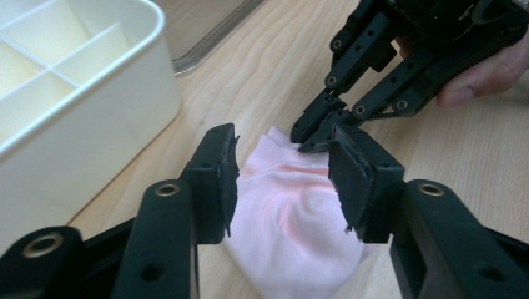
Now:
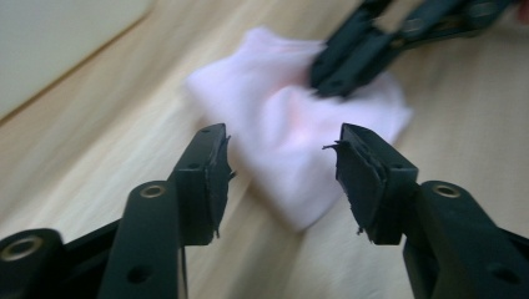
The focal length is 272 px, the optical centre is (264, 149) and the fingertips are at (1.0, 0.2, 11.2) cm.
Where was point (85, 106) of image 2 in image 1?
[133, 200]
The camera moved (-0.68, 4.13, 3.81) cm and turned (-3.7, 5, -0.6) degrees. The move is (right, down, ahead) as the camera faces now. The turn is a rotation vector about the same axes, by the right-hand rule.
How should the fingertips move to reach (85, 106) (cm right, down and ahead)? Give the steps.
Same point in image 1: (133, 200)
Lens distortion: small
Corrected for the turn = (133, 200) rotated by (3.7, -5, 0.6) degrees = (103, 182)
Disparity in y = 182 - 106 = 76 px
Pixels from centre = 182 - 149 = 33 px
Depth = (focal length * move down - pixels from centre * move ahead) / disparity = (272 * 4.13 - 33 * 3.81) / 76 = (1123.36 - 125.73) / 76 = 997.63 / 76 = 13.1 cm
Right of the camera = (x - centre x) * depth / focal length = (85 - 264) * 13.1 / 272 = -8.6 cm
Down from the camera = (y - centre y) * depth / focal length = (106 - 149) * 13.1 / 272 = -2.1 cm
Offset = (right, down, depth) - fingertips = (-8.6, -2.1, 13.1) - (1.0, 0.2, 11.2) = (-9.6, -2.3, 1.9) cm
If I closed now, would that point be between the fingertips? no
